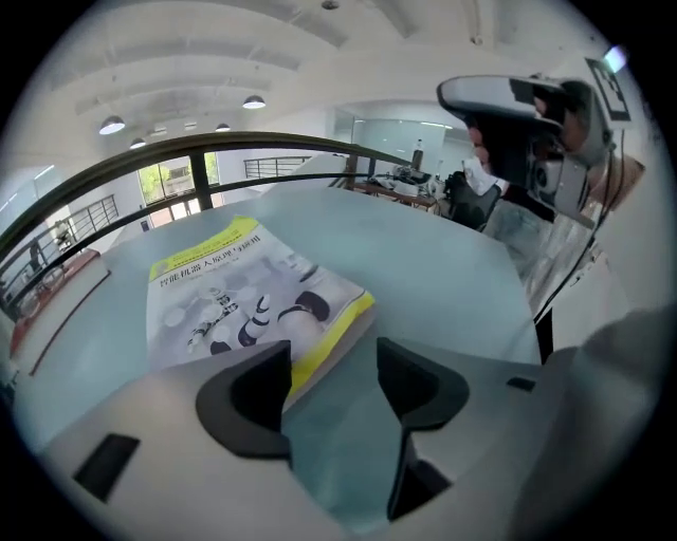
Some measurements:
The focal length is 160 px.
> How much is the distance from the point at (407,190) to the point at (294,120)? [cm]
500.5 cm
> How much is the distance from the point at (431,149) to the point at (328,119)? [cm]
287.7 cm
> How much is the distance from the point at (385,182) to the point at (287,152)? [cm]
485.4 cm
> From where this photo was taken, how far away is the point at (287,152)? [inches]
171.9 in
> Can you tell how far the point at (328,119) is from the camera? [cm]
341.8 cm
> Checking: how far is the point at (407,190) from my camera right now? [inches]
37.2 in
